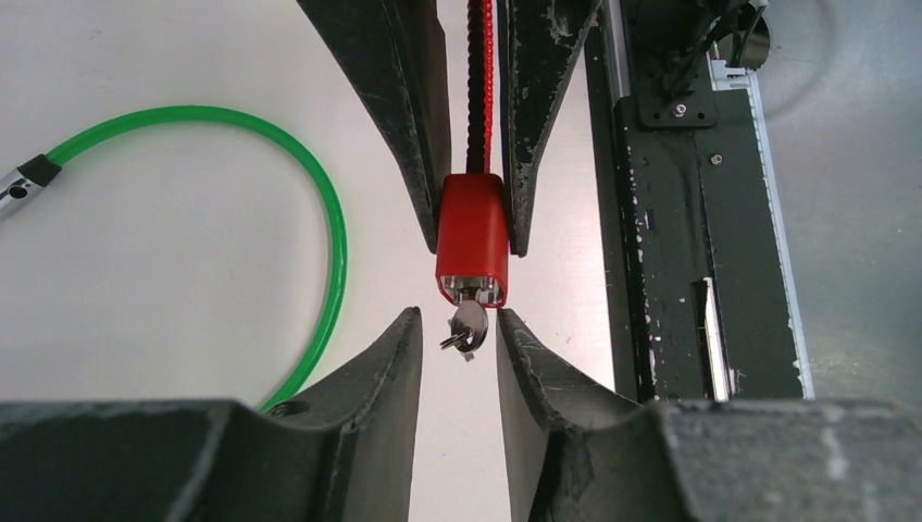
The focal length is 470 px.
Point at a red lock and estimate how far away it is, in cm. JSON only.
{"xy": [472, 252], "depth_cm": 12.2}
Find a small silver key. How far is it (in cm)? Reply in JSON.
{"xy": [469, 323], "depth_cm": 13.1}
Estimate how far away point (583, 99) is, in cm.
42.0
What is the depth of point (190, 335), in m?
0.363
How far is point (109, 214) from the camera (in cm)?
38.0
